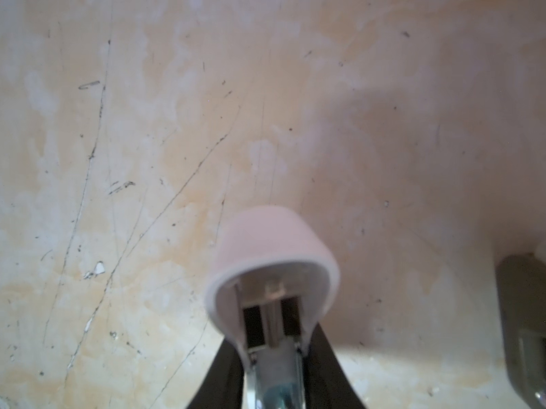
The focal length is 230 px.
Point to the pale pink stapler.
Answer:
(268, 241)

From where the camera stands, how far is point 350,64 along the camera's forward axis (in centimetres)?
9.6

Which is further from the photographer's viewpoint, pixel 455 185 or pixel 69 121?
pixel 69 121

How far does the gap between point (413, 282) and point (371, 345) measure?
3.4 centimetres

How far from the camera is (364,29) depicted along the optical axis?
0.09m

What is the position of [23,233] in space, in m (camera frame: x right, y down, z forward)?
(-0.145, 0.016, 0.132)

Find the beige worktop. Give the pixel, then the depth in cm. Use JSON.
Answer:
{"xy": [81, 177], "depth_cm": 12.2}

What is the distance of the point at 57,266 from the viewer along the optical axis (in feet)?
0.43

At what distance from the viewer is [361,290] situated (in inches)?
4.12

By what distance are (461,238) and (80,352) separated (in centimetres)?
20.6

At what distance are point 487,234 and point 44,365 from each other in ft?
0.80

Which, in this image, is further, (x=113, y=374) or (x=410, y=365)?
(x=113, y=374)

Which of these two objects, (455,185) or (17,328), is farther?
(17,328)

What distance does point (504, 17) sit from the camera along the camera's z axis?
0.09 m

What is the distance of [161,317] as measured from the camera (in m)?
0.12

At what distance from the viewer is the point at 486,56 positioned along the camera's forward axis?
0.289ft

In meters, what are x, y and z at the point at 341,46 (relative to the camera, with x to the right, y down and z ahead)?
(0.029, -0.063, 0.096)

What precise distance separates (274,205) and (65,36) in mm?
135

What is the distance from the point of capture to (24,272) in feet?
0.44
